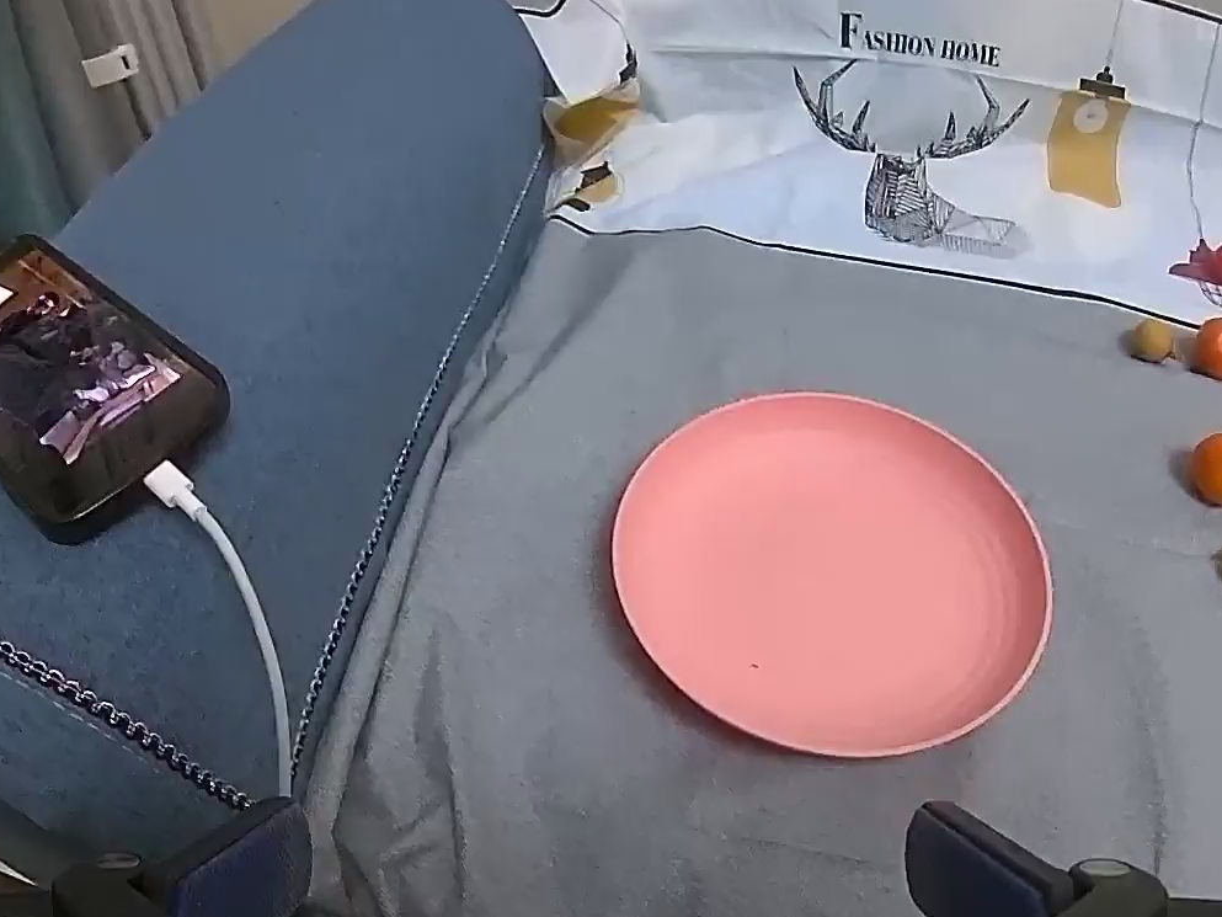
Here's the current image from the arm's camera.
(1) Which side edge of the image, left or right, would the phone reach if pushed sideways along the longest route out?
Solution: right
(2) If the robot kept only the right half of the image, would the phone still be visible?
Solution: no
(3) To keep the part of the blue cushion at (x=334, y=222) in view, which half of the photo should you cover, the left or right?
Solution: right
